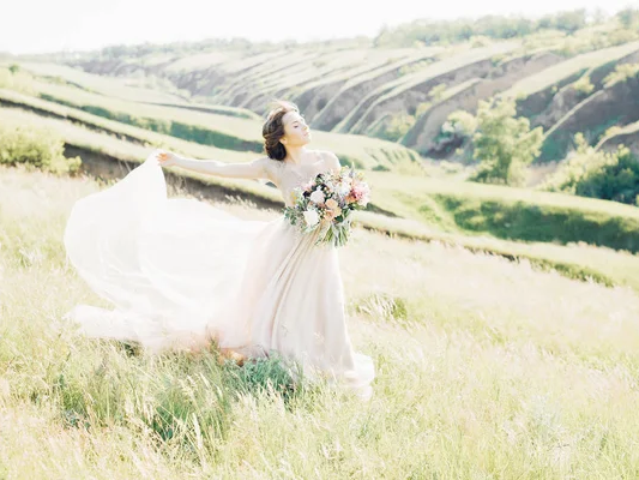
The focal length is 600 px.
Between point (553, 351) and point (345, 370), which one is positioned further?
point (553, 351)

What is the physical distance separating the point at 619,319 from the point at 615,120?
7502 centimetres

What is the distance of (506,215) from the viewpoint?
43.2 meters

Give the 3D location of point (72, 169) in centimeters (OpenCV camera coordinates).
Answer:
(-1038, -295, 2494)

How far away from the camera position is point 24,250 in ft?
26.8

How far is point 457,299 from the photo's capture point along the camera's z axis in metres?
10.4

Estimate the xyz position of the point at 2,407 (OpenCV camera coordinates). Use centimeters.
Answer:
(-218, 115, 408)

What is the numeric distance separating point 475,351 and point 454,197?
40831 millimetres

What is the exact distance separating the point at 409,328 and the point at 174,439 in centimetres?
485

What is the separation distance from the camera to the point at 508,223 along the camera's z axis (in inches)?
1682

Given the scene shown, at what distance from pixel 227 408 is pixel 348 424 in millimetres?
921

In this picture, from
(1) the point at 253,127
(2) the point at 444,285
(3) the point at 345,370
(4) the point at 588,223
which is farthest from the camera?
(1) the point at 253,127

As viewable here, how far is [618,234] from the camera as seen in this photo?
1545 inches

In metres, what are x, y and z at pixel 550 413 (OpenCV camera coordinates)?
(1.68, 1.26, 4.38)

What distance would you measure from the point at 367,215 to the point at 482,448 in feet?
90.2

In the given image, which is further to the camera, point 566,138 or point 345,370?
point 566,138

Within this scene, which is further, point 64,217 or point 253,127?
point 253,127

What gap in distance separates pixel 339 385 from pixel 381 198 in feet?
134

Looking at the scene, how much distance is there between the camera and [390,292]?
31.8 feet

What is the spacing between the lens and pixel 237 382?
513cm

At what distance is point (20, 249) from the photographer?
28.3 feet

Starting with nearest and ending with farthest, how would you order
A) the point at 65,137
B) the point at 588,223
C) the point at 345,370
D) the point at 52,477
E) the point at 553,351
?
the point at 52,477 < the point at 345,370 < the point at 553,351 < the point at 65,137 < the point at 588,223

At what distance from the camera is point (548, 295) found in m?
14.1
